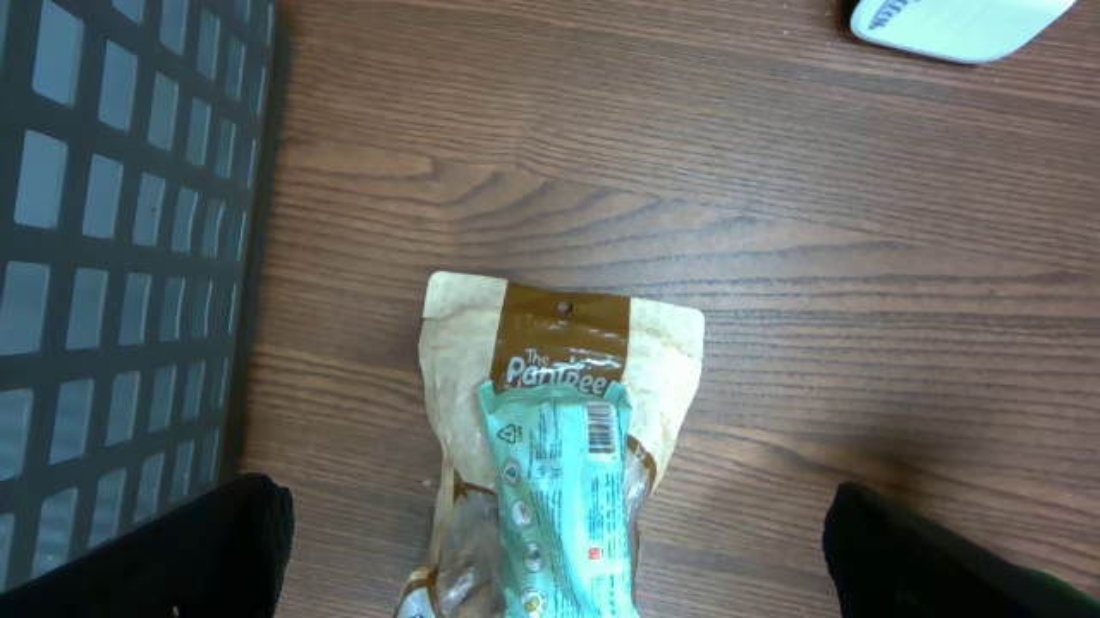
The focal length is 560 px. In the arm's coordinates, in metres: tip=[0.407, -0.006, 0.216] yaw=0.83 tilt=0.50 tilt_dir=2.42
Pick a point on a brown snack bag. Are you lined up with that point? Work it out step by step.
Brown snack bag: at (518, 335)
Where the gripper would land: (552, 393)
Error right in the image ~ -0.018 m
Error up in the image ~ 0.028 m
Image right, in the arm's axes = (cos(yaw), sin(yaw)) = (cos(0.83), sin(0.83)) = (0.675, 0.738)
Image up, in the arm's axes = (-sin(yaw), cos(yaw)) = (-0.738, 0.675)
Move = error right * image right + error up * image up = -0.018 * (0.675, 0.738) + 0.028 * (-0.738, 0.675) = (-0.033, 0.006) m
New position = tip + move = (0.407, -0.006) + (-0.033, 0.006) = (0.374, 0.000) m
Length of the move = sqrt((-0.033)**2 + 0.006**2) = 0.034 m
Lined up (within 0.02 m)? 0.034 >= 0.02, so no
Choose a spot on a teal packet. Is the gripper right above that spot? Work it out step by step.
Teal packet: at (556, 426)
Where the gripper would land: (552, 393)
Error right in the image ~ 0.003 m
Error up in the image ~ -0.015 m
Image right, in the arm's axes = (cos(yaw), sin(yaw)) = (cos(0.83), sin(0.83)) = (0.675, 0.738)
Image up, in the arm's axes = (-sin(yaw), cos(yaw)) = (-0.738, 0.675)
Move = error right * image right + error up * image up = 0.003 * (0.675, 0.738) + (-0.015) * (-0.738, 0.675) = (0.013, -0.008) m
New position = tip + move = (0.407, -0.006) + (0.013, -0.008) = (0.420, -0.014) m
Length of the move = sqrt(0.013**2 + (-0.008)**2) = 0.015 m
Lined up (within 0.02 m)? 0.015 < 0.02, so yes
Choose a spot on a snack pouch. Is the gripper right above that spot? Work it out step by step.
Snack pouch: at (568, 351)
Where the gripper would land: (552, 393)
Error right in the image ~ 0.008 m
Error up in the image ~ 0.021 m
Image right, in the arm's axes = (cos(yaw), sin(yaw)) = (cos(0.83), sin(0.83)) = (0.675, 0.738)
Image up, in the arm's axes = (-sin(yaw), cos(yaw)) = (-0.738, 0.675)
Move = error right * image right + error up * image up = 0.008 * (0.675, 0.738) + 0.021 * (-0.738, 0.675) = (-0.010, 0.020) m
New position = tip + move = (0.407, -0.006) + (-0.010, 0.020) = (0.397, 0.014) m
Length of the move = sqrt((-0.010)**2 + 0.020**2) = 0.022 m
Lined up (within 0.02 m)? 0.022 >= 0.02, so no
